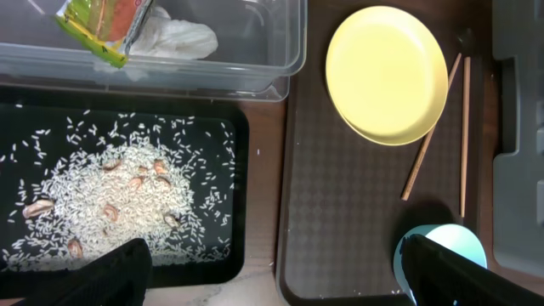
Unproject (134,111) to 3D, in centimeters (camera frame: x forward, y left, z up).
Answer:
(30.4, 15.4, 4.6)

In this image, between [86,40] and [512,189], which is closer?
[86,40]

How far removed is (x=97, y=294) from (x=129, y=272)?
0.014 m

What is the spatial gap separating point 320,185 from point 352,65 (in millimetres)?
168

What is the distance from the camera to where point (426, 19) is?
407 millimetres

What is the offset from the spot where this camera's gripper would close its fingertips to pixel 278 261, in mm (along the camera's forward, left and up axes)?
(240, -6, -97)

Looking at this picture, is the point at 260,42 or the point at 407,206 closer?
the point at 260,42

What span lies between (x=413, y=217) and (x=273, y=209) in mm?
204

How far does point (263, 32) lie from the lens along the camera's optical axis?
0.345 metres

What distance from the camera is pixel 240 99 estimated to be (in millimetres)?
335

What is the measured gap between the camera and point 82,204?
11.30 inches

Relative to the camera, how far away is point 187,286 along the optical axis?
0.968 feet

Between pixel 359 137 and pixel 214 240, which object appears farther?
pixel 359 137

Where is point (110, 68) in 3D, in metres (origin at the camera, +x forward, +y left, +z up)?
(0.242, 0.145, 0.075)

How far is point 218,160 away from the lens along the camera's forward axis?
324 mm

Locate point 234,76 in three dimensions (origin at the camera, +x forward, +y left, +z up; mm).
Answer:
(257, 37, 71)

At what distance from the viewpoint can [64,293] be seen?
0.063 m

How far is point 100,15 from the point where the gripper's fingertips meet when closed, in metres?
0.219

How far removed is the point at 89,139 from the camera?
0.292m

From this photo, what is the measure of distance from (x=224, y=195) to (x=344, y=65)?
230mm

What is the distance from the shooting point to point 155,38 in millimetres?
280

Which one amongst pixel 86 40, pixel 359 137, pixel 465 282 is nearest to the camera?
pixel 465 282

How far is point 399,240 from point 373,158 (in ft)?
0.391

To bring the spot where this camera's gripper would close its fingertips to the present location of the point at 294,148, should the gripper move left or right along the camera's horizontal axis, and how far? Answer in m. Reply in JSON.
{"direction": "right", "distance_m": 0.027}

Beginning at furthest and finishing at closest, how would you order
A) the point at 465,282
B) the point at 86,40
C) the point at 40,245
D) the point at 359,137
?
1. the point at 359,137
2. the point at 40,245
3. the point at 86,40
4. the point at 465,282

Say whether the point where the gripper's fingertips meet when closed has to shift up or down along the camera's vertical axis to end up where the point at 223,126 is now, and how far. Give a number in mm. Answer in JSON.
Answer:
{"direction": "up", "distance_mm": 66}

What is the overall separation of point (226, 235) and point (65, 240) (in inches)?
6.50
